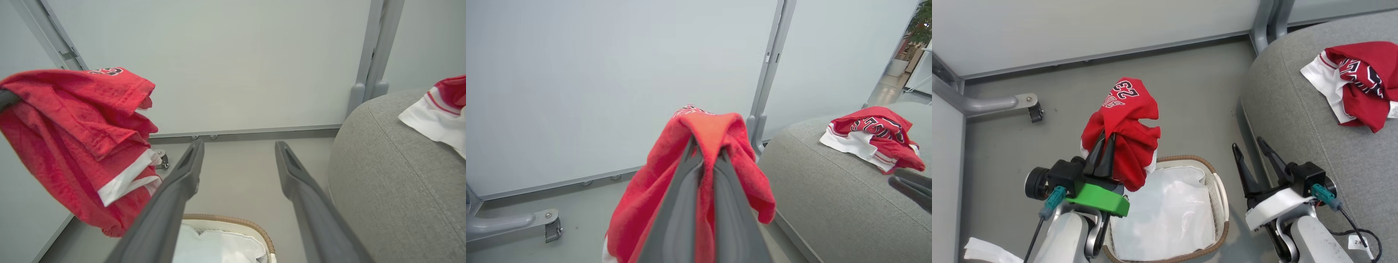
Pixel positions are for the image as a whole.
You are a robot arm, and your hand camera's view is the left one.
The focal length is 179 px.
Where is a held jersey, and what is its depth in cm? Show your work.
Pixel: (76, 139)
Endpoints: (79, 71), (84, 221)
Apparent size = √((84 - 79)² + (221 - 71)²) = 150 px
True size ≈ 15.4 cm
Depth = focal length × true size / apparent size = 179 × 15.4 / 150 = 18.4 cm
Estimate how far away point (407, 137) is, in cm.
23.9
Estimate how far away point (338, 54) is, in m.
0.523
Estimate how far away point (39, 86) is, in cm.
15.0
